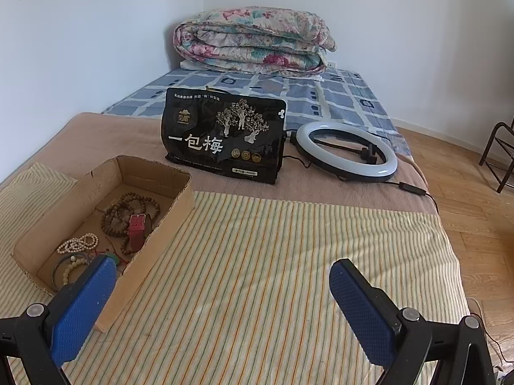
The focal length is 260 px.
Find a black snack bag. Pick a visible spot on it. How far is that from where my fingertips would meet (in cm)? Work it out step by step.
Where the fingertips would meet: pixel (222, 253), depth ≈ 12.9 cm
Black snack bag: pixel (217, 132), depth ≈ 47.3 cm
Ahead = object depth - fingertip depth = 47.3 - 12.9 = 34.4 cm
Right of the fingertips ≈ -0.7 cm
Down from the fingertips ≈ -12.9 cm
Straight-line distance = √(ahead² + right² + down²) = √(34.4² + (-0.7)² + (-12.9)²) = 36.7 cm
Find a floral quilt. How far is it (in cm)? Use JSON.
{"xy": [250, 39], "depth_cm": 104.2}
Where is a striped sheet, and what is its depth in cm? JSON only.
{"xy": [233, 337], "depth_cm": 25.4}
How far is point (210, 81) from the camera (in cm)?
102.0
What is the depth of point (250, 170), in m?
0.468
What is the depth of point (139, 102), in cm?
86.6
